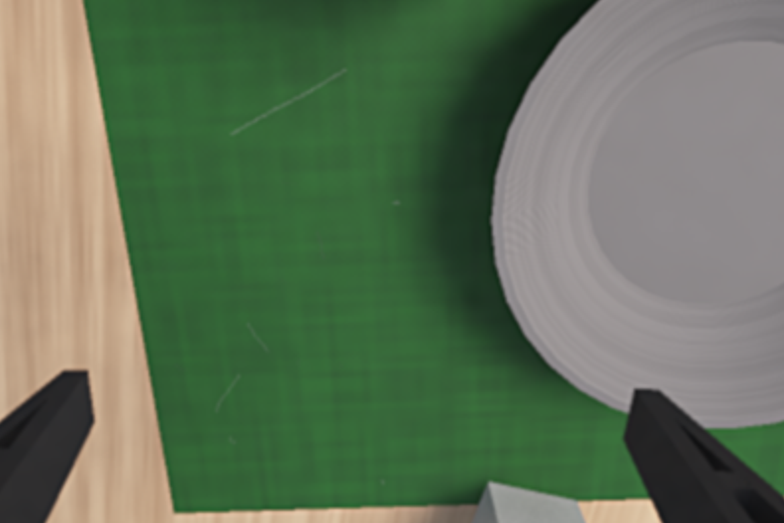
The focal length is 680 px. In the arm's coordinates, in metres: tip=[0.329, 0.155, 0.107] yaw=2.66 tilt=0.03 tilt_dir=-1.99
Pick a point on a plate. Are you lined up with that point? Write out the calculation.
Plate: at (699, 179)
Going straight down, the gripper lands at: (360, 188)
Gap right in the image ≈ 0.105 m
Gap up in the image ≈ 0.009 m
Image right, in the arm's axes = (cos(yaw), sin(yaw)) = (cos(2.66), sin(2.66)) = (-0.886, 0.463)
Image up, in the arm's axes = (-sin(yaw), cos(yaw)) = (-0.463, -0.886)
Move = gap right · image right + gap up · image up = 0.105 · (-0.886, 0.463) + 0.009 · (-0.463, -0.886) = (-0.097, 0.041) m
Target = tip + move = (0.329, 0.155) + (-0.097, 0.041) = (0.232, 0.196) m
Length of the move = √((-0.097)² + 0.041²) = 0.105 m
Lined up (within 0.02 m)? 0.105 ≥ 0.02, so no
